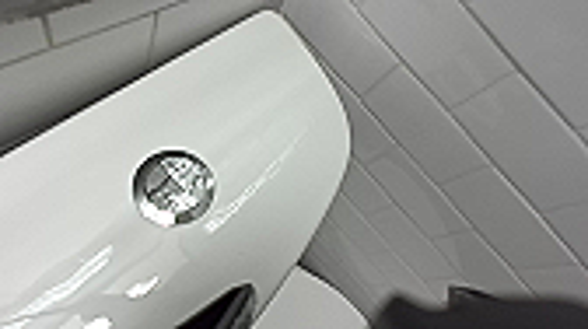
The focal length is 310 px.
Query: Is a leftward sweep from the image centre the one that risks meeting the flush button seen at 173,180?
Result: Yes.
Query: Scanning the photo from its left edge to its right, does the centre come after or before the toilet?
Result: After.
